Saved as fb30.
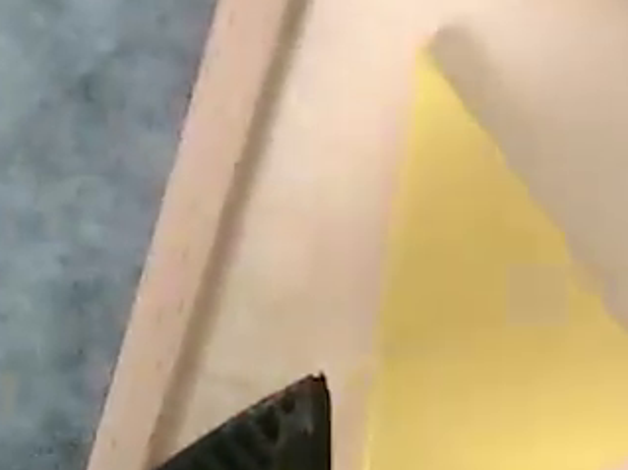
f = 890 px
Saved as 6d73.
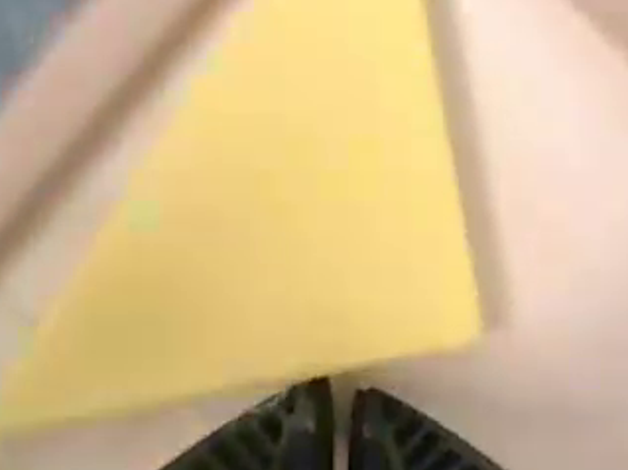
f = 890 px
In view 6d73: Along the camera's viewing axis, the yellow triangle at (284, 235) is 0.129 m out.
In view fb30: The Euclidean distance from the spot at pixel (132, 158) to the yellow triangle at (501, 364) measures 0.072 m.
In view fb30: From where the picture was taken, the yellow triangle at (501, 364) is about 0.147 m away.
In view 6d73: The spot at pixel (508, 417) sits 0.139 m from the camera.
